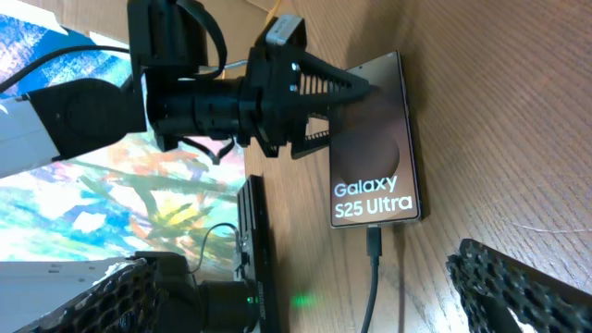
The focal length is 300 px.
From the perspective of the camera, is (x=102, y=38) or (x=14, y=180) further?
(x=14, y=180)

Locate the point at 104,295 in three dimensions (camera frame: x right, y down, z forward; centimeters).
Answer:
(-4.5, 3.1, 7.1)

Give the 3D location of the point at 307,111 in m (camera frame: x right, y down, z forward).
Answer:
(0.012, -0.044, 0.246)

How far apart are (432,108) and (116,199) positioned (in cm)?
114.3

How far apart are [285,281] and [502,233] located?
0.862 feet

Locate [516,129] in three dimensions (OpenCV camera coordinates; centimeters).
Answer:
(13.7, -2.1, 18.2)

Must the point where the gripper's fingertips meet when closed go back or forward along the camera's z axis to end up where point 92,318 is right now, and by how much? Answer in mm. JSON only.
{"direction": "back", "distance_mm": 28}

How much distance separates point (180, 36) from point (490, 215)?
0.865ft

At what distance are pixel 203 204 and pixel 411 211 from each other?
1.061 metres

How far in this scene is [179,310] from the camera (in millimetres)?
311

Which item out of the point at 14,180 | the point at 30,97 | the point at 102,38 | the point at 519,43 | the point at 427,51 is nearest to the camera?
the point at 519,43

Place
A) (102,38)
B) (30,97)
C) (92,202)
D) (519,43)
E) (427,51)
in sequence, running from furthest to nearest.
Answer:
(92,202), (102,38), (427,51), (30,97), (519,43)

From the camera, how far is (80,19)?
2.221 ft

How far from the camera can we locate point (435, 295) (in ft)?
0.668

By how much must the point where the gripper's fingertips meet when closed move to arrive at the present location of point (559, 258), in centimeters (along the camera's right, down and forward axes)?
(13.6, 1.3, 5.6)

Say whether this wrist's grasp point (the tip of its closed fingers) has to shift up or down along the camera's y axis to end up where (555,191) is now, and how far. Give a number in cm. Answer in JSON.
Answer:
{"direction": "up", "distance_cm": 2.0}

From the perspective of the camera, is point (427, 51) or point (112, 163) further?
point (112, 163)

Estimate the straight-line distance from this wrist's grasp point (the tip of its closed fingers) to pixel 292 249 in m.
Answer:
0.291

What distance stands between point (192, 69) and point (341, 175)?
0.534ft

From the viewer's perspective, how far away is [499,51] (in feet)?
0.662

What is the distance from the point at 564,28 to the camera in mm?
172

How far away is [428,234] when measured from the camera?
0.218m

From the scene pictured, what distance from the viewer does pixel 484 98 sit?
0.669ft

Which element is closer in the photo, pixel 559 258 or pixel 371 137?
pixel 559 258

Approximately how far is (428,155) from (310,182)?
0.169m

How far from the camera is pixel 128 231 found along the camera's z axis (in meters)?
1.236

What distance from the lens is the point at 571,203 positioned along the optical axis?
0.152m
